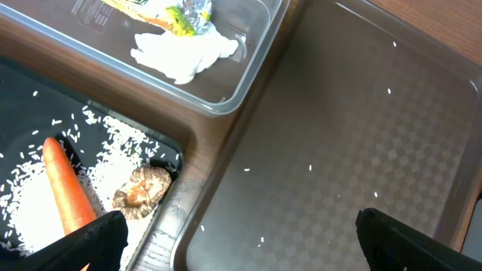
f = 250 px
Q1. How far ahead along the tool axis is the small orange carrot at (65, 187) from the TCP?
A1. About 11.5cm, forward only.

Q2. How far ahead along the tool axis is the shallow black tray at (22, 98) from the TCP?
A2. About 18.0cm, forward only.

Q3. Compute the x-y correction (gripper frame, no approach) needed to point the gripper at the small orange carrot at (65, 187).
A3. The gripper should go 17.0cm left and 7.5cm down.

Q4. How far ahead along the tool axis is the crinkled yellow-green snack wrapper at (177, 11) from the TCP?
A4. About 16.6cm, forward only.

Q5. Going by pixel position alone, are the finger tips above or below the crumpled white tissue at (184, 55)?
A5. In the shot, the finger tips are below the crumpled white tissue at (184, 55).

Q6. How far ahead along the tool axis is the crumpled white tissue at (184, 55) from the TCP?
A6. About 20.0cm, forward only.

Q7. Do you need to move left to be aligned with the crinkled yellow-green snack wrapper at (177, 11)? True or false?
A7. True.

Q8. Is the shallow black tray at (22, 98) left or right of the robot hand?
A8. Left, no doubt.

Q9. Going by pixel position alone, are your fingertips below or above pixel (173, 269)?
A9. The fingertips appear above pixel (173, 269) in the picture.

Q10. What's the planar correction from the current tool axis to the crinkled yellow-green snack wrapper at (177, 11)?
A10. Move the gripper 5.6cm left and 7.6cm up.

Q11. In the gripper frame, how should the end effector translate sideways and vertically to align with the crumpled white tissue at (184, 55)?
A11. Go 6.1cm left and 3.5cm up.

